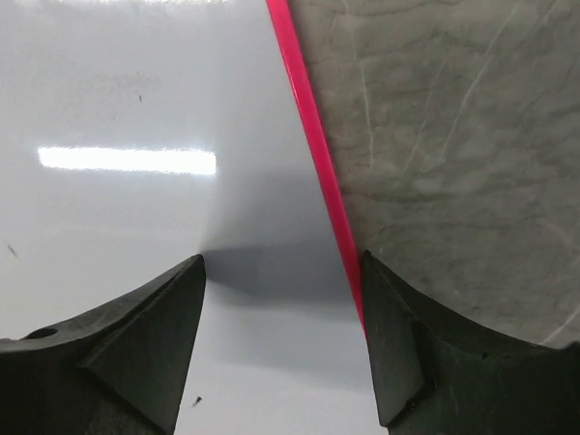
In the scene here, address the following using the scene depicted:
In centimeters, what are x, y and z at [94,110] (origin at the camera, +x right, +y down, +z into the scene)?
(-6.8, -3.7, 13.2)

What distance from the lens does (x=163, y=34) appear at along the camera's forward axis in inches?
4.70

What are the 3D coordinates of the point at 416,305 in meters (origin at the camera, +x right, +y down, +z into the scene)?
(0.031, 0.022, 0.093)

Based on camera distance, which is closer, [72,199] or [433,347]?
[433,347]

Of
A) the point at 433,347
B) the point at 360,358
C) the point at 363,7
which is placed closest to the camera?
the point at 433,347

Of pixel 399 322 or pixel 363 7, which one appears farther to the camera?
pixel 363 7

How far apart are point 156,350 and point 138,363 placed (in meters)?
0.011

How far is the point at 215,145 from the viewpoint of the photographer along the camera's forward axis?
0.133 meters

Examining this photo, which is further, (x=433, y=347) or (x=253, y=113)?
(x=253, y=113)

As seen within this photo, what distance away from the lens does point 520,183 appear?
12.7cm

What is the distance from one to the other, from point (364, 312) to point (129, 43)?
0.119m

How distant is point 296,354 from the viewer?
0.559ft

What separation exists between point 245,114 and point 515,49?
8.5 centimetres

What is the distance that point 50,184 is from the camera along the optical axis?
147 mm

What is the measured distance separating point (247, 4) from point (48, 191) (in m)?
0.104

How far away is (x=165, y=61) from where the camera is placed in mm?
123

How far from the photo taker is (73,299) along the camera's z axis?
171mm

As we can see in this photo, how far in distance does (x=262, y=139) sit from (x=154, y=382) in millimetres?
81

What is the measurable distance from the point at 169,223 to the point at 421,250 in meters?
0.097

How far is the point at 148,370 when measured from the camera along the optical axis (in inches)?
3.75

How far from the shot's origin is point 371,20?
0.367 feet

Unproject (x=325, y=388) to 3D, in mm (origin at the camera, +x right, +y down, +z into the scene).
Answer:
(17, 80, 178)

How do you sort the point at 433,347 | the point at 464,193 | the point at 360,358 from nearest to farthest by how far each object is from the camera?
the point at 433,347, the point at 464,193, the point at 360,358
